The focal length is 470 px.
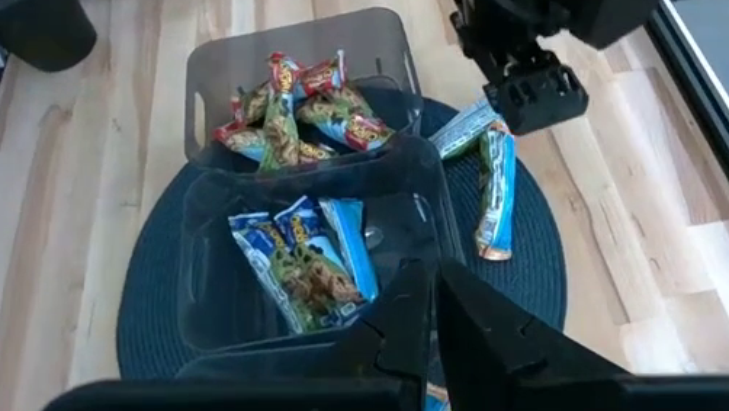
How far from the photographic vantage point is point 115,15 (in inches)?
23.58

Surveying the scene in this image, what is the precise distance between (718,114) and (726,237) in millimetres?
121

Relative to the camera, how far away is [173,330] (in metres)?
0.402

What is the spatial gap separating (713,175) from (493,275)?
0.221 meters

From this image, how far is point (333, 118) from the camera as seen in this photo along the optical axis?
0.436m

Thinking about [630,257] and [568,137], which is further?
[568,137]

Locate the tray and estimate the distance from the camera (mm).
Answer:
(298, 51), 452 mm

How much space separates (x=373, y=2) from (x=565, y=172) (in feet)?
0.979

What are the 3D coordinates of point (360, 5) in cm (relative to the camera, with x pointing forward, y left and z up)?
(55.0, 0.4, 23.4)

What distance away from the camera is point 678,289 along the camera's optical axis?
0.360 metres

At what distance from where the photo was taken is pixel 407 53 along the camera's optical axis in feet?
1.373

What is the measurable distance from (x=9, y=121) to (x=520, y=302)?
0.568 m

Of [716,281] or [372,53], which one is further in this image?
[372,53]

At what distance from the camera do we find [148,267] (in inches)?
17.04

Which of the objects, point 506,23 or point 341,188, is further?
point 341,188

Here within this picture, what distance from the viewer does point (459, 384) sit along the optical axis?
83mm

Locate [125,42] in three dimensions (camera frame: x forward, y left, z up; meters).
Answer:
(0.575, 0.282, 0.193)

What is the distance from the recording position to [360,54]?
1.530ft
